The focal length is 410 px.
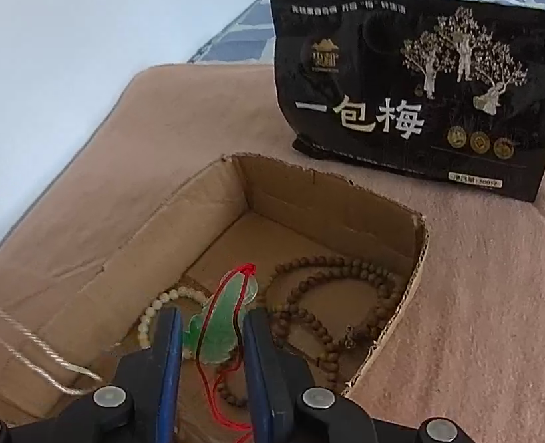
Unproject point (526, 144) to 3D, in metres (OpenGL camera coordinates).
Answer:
(0.190, 0.054, -0.258)

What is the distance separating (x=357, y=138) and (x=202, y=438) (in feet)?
0.834

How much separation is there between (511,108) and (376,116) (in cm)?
11.0

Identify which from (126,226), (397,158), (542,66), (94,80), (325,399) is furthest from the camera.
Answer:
(94,80)

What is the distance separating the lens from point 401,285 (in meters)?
0.258

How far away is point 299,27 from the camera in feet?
1.020

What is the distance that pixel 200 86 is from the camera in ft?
1.687

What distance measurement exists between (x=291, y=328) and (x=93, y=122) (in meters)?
0.416

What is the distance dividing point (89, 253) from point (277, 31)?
264mm

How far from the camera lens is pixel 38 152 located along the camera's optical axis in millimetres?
445

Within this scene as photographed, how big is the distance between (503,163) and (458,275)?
0.306ft

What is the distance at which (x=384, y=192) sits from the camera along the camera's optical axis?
333 millimetres

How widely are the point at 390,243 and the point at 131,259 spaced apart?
0.577 feet

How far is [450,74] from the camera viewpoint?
0.885ft

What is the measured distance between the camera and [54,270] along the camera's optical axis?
1.152 ft

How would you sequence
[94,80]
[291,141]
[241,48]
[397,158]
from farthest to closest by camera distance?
1. [241,48]
2. [94,80]
3. [291,141]
4. [397,158]

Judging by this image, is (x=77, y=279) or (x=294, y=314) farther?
(x=77, y=279)

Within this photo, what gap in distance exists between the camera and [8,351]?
0.295m

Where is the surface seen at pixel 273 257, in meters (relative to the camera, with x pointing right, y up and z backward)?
(0.001, -0.027, -0.305)

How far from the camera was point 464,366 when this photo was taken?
0.221 m

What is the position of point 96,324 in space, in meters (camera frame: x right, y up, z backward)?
(-0.122, -0.074, -0.264)

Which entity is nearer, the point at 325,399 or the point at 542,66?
the point at 325,399

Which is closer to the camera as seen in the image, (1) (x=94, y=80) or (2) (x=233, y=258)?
(2) (x=233, y=258)
